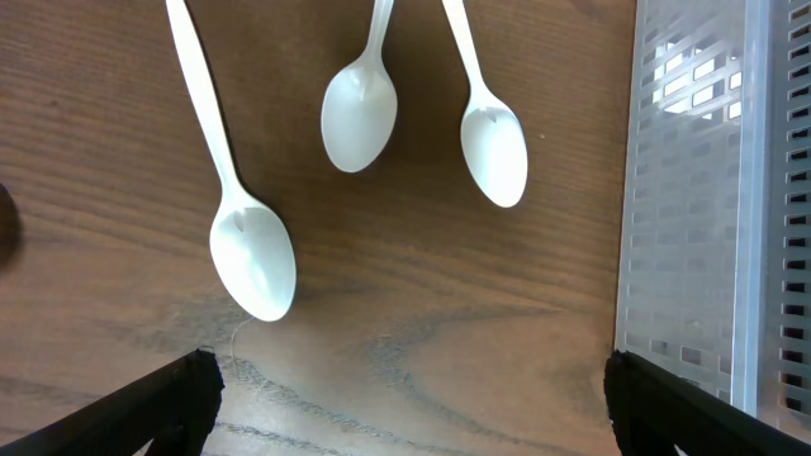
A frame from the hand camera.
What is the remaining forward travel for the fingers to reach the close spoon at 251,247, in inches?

4.1

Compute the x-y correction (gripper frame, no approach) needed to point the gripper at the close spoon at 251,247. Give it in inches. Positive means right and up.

-3.0, -0.9

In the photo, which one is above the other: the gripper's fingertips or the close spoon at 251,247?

the close spoon at 251,247

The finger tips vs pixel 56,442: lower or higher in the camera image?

higher

